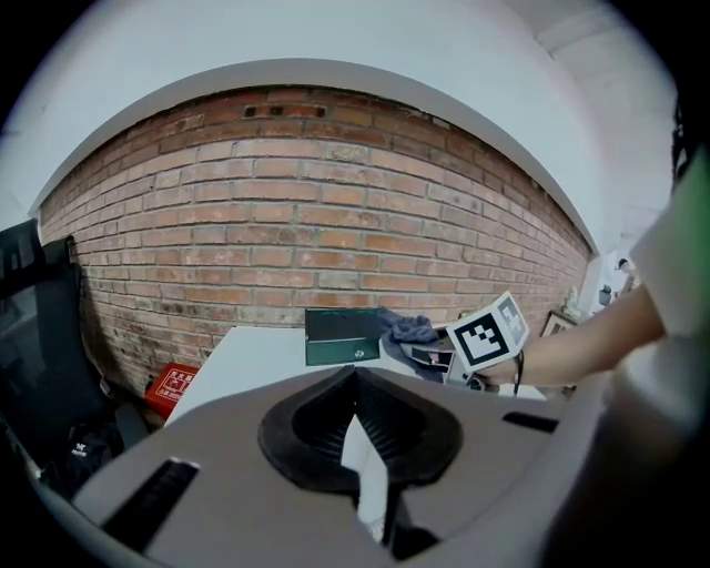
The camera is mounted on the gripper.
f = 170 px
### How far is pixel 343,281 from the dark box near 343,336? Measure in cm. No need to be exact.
17 centimeters.

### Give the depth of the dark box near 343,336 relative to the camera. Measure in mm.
373 millimeters.

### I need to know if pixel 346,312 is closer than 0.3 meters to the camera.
No.

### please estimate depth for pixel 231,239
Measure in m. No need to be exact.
0.39 meters.

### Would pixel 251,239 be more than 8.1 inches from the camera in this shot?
Yes.

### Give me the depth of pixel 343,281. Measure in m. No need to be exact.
0.48 meters.

